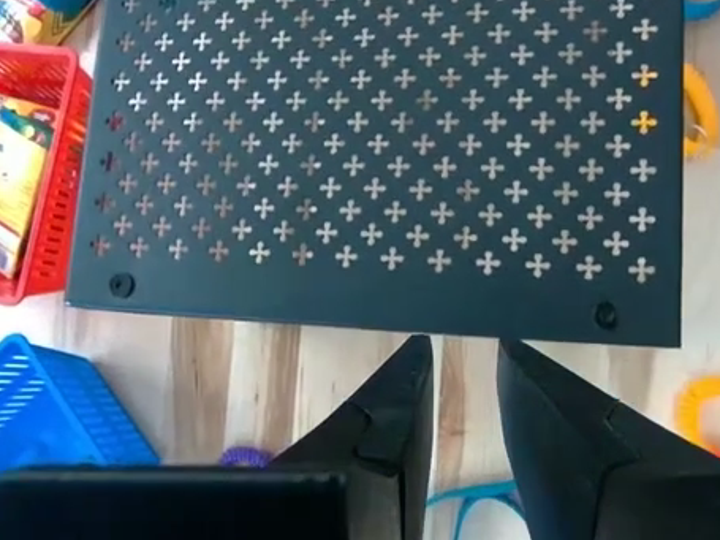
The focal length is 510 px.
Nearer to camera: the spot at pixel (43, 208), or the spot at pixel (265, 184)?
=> The nearer to the camera, of the spot at pixel (43, 208) and the spot at pixel (265, 184), is the spot at pixel (265, 184).
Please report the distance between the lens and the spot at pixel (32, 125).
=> The estimated depth of the spot at pixel (32, 125) from the camera is 32.8 centimetres.
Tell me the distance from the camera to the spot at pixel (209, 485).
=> Measured from the camera, the spot at pixel (209, 485) is 3.6 centimetres away.
